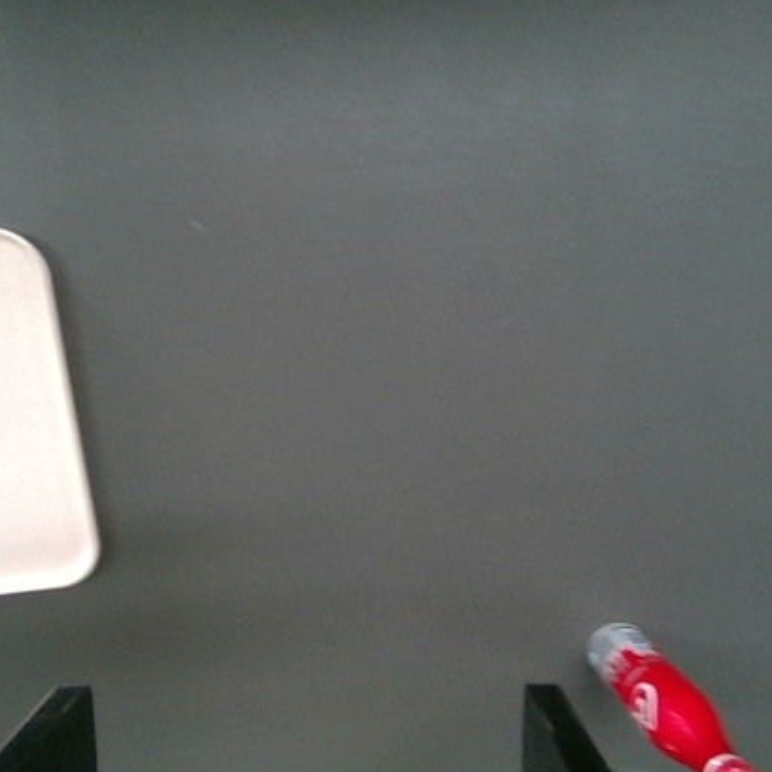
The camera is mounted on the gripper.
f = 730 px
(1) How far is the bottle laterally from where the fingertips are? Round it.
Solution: Right by 23 centimeters
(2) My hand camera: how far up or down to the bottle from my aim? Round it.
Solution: Down by 17 centimeters
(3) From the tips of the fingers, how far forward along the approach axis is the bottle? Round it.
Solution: ~33 centimeters
